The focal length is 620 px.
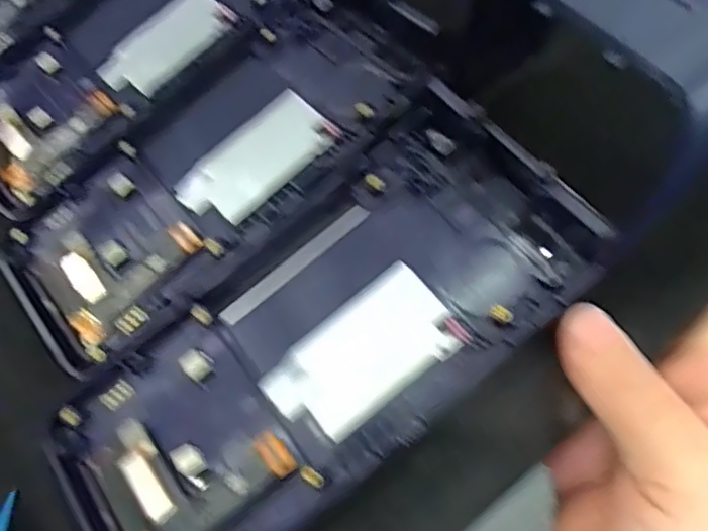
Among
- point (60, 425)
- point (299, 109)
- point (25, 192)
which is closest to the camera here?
point (60, 425)

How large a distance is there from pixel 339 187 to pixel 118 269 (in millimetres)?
81

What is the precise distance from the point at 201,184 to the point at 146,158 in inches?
1.28

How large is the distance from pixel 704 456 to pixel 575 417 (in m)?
0.04

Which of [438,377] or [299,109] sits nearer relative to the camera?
[438,377]

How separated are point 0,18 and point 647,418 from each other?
0.31 metres

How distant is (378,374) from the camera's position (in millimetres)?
176

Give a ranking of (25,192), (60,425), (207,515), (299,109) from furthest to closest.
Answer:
1. (25,192)
2. (299,109)
3. (60,425)
4. (207,515)

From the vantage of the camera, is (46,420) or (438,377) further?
(46,420)

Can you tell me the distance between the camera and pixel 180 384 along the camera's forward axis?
0.19 meters

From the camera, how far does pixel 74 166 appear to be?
0.26 meters

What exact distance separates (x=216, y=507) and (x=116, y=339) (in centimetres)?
6.9

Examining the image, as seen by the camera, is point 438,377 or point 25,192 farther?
point 25,192

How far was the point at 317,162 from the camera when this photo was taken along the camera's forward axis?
0.22m

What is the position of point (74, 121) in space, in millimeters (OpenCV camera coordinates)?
(-108, -55, 263)

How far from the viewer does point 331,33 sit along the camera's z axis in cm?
24.7

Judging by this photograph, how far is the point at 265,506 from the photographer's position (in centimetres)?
16.8

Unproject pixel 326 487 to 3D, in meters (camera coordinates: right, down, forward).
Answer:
(-0.007, 0.060, 0.165)

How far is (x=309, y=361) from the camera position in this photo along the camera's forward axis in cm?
18.5

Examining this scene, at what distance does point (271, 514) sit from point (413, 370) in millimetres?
55

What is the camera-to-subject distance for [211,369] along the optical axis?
0.19m

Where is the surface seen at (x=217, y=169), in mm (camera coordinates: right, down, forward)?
(-47, -33, 232)

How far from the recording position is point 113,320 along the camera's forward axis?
0.703 feet
